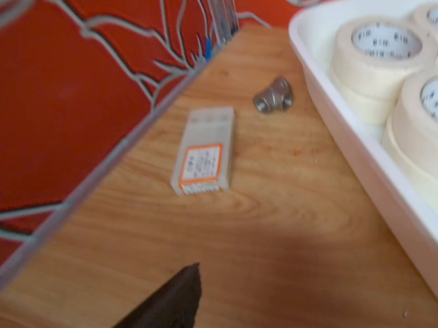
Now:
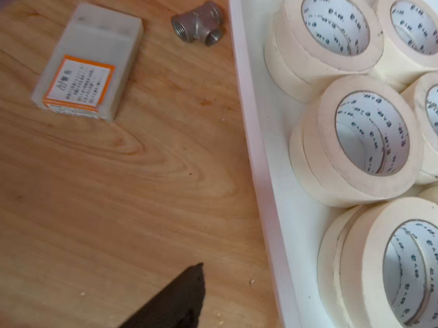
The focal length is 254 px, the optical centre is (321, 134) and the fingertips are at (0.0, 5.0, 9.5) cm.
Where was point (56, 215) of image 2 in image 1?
[202, 280]
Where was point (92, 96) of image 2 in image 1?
[211, 169]
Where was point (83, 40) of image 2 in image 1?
[197, 134]
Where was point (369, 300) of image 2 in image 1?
out of view
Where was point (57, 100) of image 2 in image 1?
[188, 180]
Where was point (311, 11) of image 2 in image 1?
[360, 47]
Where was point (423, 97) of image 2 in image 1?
out of view
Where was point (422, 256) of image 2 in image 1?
out of view
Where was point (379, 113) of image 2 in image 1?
out of view
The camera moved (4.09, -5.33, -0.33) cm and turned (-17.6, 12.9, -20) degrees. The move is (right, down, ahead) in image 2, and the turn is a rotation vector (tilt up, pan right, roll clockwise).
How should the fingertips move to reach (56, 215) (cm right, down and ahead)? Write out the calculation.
In image 1: (202, 280)
Lens distortion: small
Without the rotation = (202, 280) rotated by (17.6, -12.9, 20) degrees = (106, 145)
Parallax in y = 145 - 215 = -70 px
Pixels from centre = 145 - 134 = 11 px
Depth = (focal length * move down - pixels from centre * move ahead) / parallax = (254 * (-5.33) - 11 * (-0.33)) / (-70) = (-1353.82 - (-3.63)) / (-70) = -1350.19 / (-70) = 19.3 cm
Right of the camera ≈ -20.2 cm
Down from the camera ≈ 5.8 cm
Offset = (right, down, depth) - fingertips = (-20.2, 5.8, 19.3) - (0.0, 5.0, 9.5) = (-20.2, 0.8, 9.8) cm
Between the fingers? no
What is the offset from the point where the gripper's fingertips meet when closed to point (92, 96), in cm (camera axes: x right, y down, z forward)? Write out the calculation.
In image 1: (211, 169)
Lens distortion: small, but non-square pixels can throw off triangulation
Depth ≈ 20.5 cm
Right of the camera ≈ -18.6 cm
Down from the camera ≈ -2.8 cm
Offset = (right, down, depth) - fingertips = (-18.6, -2.8, 20.5) - (0.0, 5.0, 9.5) = (-18.6, -7.8, 11.0) cm
Between the fingers? no
